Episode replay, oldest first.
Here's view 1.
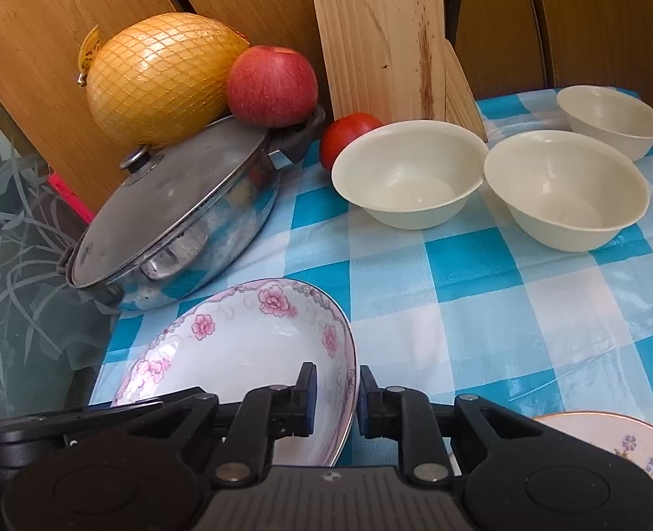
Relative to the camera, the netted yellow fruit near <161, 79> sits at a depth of 9 in.
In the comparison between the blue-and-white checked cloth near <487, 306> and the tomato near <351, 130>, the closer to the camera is the blue-and-white checked cloth.
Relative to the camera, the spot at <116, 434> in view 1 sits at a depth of 2 in.
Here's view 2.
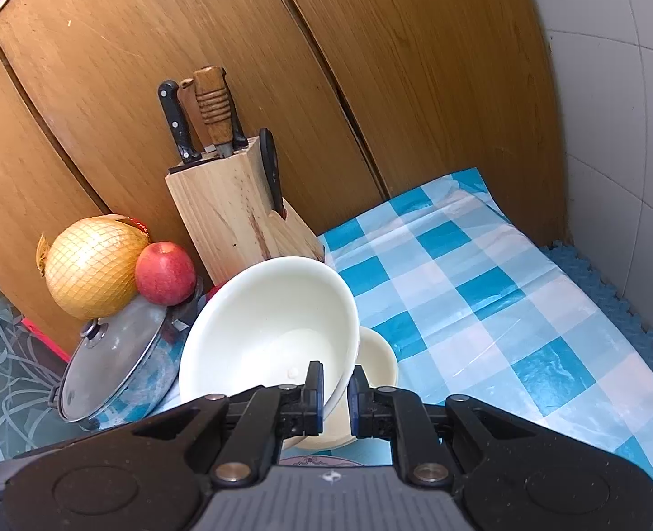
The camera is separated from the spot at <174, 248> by 16 in.
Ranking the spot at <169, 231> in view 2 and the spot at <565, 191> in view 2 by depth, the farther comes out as the spot at <565, 191> in view 2.
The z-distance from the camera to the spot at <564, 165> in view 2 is 20 in.
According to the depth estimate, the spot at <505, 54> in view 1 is 12 in from the camera.
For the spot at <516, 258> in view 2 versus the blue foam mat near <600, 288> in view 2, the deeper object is the blue foam mat near <600, 288> in view 2.
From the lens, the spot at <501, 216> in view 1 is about 9 in away.
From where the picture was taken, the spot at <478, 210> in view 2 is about 16 in away.
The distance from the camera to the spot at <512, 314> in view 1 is 7 in.
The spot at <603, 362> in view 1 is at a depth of 5 in.
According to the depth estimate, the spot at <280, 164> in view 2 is 18 in from the camera.
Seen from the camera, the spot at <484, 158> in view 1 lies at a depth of 8 in.
